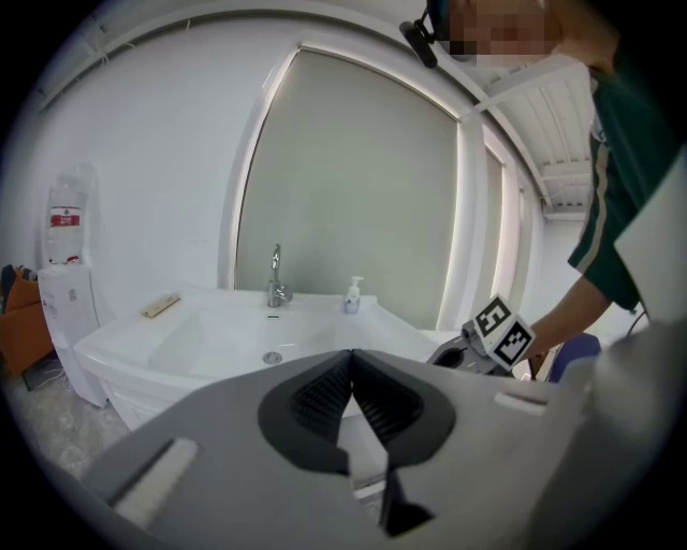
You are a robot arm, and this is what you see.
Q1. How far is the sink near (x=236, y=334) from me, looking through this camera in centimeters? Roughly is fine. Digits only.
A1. 51

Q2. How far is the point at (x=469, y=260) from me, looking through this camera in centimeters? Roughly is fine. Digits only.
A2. 110

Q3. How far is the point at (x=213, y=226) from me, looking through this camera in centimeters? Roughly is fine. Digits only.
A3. 55

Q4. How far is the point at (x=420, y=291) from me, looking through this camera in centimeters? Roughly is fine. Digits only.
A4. 117

